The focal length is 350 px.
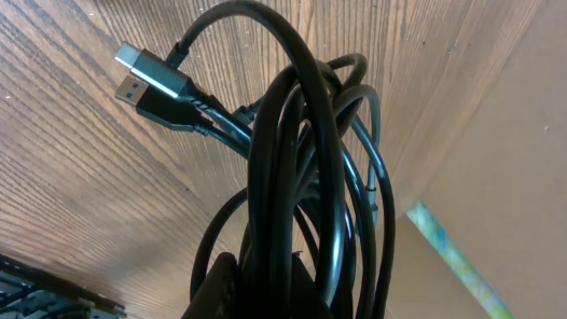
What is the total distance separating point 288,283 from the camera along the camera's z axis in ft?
0.245

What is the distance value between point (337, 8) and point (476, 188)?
64.6 cm

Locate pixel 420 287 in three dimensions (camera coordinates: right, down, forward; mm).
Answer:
(375, 350, 990)

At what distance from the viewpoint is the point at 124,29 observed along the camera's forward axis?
0.765 feet

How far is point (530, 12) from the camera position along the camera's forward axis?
500 millimetres

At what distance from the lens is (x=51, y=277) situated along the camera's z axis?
418mm

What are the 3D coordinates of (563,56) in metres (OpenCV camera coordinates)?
(0.397, -0.147, 0.511)

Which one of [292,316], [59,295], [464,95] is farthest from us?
[464,95]

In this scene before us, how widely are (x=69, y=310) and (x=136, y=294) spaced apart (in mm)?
152

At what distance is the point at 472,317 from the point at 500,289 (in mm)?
117

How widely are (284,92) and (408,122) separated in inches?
21.23

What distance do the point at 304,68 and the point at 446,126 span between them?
2.209 feet

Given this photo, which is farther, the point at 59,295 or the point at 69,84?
the point at 59,295

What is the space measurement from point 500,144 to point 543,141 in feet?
0.278

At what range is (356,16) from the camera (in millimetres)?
335

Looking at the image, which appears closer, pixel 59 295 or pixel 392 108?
pixel 59 295

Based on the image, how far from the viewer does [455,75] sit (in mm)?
534

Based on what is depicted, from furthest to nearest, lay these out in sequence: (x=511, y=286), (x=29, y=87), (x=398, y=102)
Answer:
(x=511, y=286) → (x=398, y=102) → (x=29, y=87)

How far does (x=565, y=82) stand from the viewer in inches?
20.70

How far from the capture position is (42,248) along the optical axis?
14.61 inches

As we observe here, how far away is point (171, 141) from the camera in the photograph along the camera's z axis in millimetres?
343

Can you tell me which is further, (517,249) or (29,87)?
(517,249)

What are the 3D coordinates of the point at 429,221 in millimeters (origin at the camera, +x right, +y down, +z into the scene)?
(421, 179, 1042)
